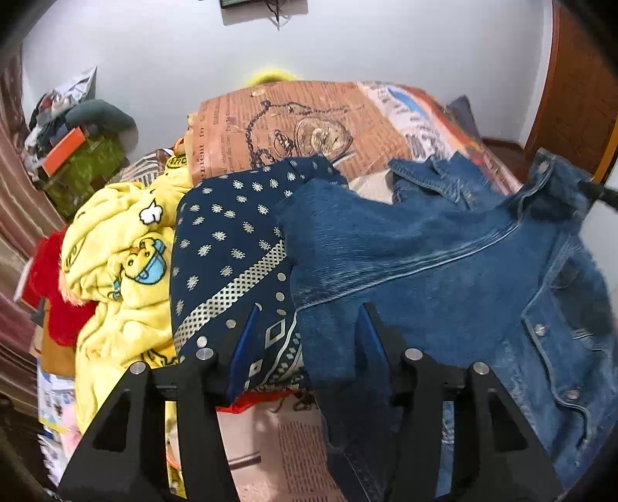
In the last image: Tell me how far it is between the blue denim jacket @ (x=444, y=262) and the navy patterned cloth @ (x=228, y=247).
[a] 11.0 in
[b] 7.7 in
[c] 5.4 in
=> [b]
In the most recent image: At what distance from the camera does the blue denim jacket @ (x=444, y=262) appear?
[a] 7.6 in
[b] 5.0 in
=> [a]
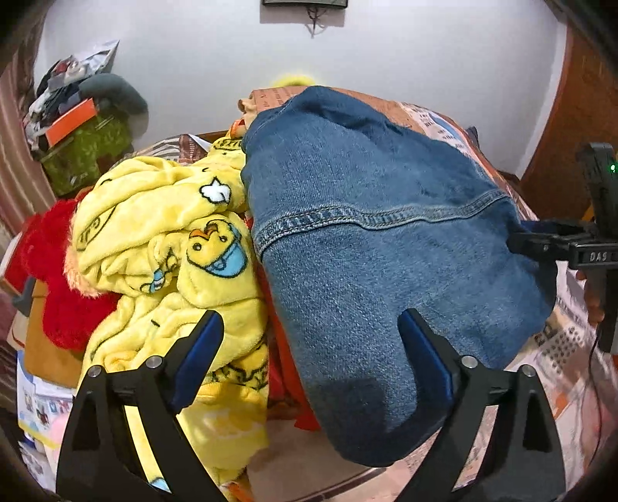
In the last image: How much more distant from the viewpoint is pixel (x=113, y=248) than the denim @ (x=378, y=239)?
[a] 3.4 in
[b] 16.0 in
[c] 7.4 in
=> [a]
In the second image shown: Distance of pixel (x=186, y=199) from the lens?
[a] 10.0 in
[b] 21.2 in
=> [a]
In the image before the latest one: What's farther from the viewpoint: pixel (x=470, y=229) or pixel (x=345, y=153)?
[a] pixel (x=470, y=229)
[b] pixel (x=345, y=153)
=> [b]
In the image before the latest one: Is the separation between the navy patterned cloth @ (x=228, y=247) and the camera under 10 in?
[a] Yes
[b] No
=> [a]
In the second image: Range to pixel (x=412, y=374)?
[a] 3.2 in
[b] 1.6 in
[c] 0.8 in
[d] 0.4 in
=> [a]
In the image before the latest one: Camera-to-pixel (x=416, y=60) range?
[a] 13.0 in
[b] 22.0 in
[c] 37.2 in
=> [c]
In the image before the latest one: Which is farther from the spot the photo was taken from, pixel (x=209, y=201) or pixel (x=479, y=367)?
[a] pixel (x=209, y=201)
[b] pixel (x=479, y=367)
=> [a]
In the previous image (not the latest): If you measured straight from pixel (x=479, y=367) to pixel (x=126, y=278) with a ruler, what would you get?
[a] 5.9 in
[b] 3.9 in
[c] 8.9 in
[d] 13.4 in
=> [d]
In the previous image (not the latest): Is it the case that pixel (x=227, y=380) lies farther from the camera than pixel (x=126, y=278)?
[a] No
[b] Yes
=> [a]
